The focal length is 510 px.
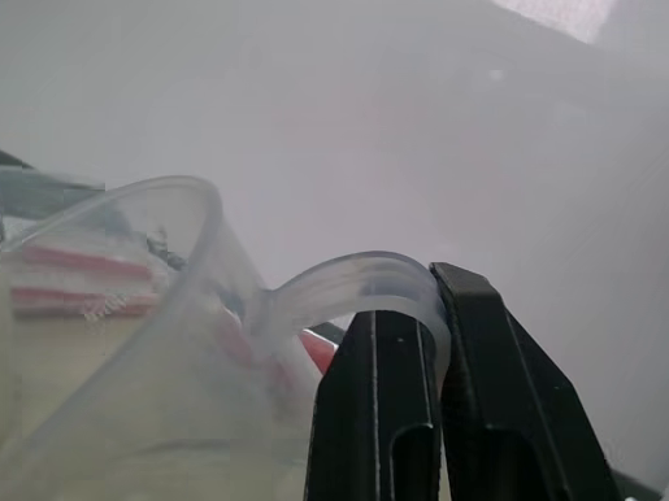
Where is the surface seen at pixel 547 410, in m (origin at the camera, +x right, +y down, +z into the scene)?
(0.026, 0.020, 0.062)

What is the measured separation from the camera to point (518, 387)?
2.52 inches

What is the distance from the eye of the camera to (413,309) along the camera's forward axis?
0.075 metres

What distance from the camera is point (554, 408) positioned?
0.062 m

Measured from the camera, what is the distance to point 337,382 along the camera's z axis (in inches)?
2.64

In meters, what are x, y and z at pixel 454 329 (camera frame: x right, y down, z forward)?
(0.017, 0.011, 0.073)

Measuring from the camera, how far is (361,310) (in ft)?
0.252

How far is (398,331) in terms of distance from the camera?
0.072 meters

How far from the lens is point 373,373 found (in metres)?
0.066

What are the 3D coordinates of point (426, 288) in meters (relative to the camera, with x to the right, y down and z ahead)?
(0.014, 0.006, 0.080)

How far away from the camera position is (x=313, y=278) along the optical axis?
8.8 centimetres

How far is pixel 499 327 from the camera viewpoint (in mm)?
73
